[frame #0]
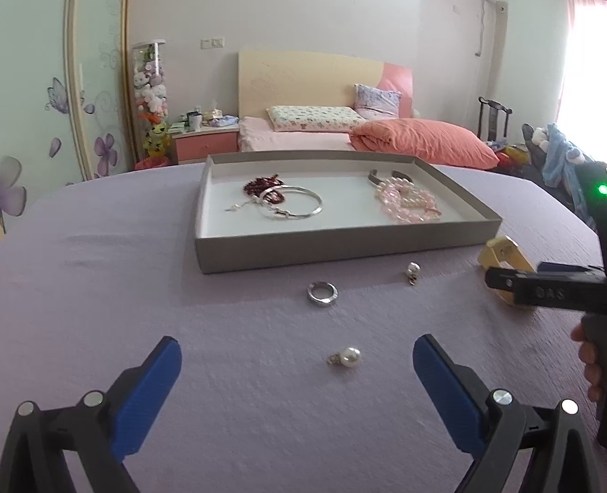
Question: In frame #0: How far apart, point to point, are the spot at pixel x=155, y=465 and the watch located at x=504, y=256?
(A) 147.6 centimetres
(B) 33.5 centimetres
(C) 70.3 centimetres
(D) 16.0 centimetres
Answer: B

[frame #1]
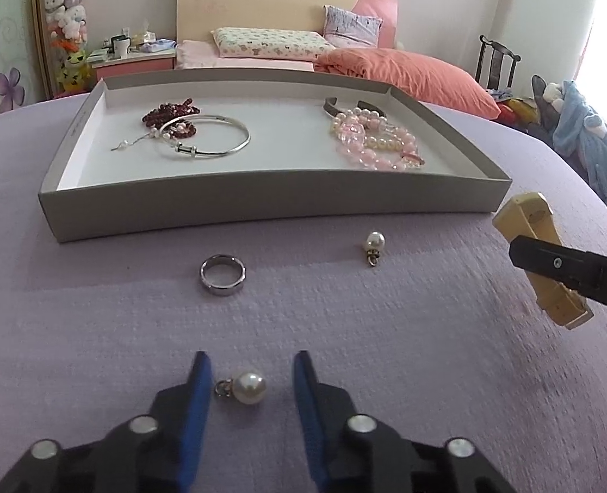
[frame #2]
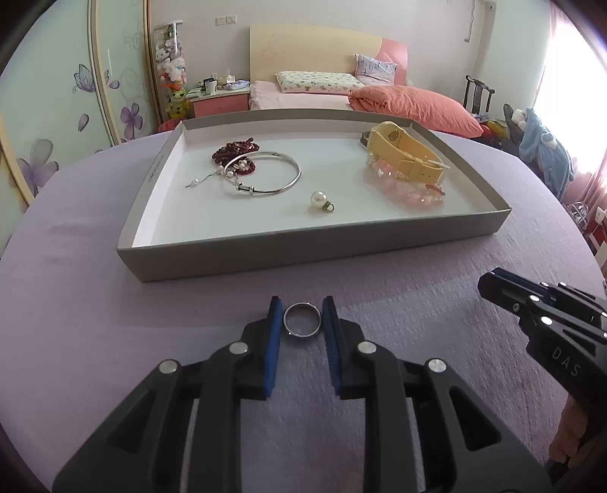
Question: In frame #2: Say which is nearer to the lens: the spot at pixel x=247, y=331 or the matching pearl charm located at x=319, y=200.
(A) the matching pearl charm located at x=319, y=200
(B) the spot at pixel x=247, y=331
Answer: B

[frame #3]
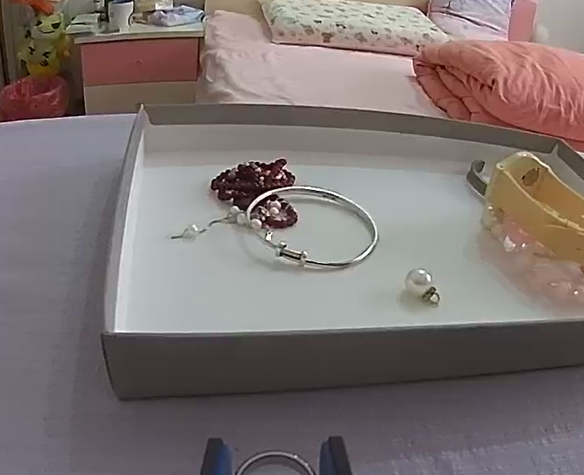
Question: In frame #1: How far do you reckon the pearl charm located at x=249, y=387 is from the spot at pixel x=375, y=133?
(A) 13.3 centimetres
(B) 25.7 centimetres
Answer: B

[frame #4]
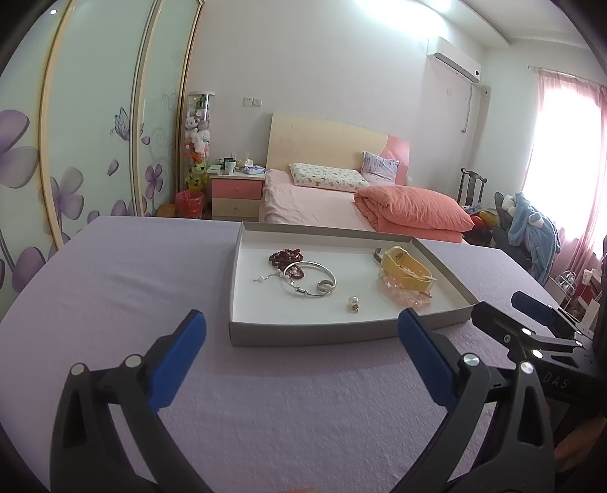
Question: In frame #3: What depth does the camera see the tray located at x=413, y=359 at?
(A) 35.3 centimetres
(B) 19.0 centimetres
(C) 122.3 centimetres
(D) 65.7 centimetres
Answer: B

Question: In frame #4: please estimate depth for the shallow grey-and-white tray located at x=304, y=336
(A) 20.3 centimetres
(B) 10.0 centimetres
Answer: A

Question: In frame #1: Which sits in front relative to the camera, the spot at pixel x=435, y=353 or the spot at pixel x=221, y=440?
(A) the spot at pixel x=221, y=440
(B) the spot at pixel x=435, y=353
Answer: A

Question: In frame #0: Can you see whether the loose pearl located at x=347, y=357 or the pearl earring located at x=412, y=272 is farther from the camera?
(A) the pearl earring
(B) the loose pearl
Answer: A

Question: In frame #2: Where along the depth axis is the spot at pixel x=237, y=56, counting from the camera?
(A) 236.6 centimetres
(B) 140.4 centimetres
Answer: B

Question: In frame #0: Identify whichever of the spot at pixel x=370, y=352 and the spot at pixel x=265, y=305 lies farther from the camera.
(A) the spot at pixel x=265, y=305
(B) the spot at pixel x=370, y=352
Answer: A

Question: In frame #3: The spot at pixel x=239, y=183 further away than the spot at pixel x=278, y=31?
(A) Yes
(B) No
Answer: B

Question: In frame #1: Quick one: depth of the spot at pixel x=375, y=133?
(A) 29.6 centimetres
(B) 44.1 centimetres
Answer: A

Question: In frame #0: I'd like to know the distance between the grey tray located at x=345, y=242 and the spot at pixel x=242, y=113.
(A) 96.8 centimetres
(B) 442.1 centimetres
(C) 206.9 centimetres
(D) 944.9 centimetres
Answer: C

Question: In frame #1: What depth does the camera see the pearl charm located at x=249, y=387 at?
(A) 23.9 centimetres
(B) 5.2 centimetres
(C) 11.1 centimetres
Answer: C

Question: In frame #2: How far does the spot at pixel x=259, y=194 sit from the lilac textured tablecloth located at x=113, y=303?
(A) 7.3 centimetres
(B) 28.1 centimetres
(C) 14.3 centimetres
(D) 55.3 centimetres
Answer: C

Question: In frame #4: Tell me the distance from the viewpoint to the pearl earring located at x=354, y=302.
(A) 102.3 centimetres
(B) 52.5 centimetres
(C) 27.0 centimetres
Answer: C

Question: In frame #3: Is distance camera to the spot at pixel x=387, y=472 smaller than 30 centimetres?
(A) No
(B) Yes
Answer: B

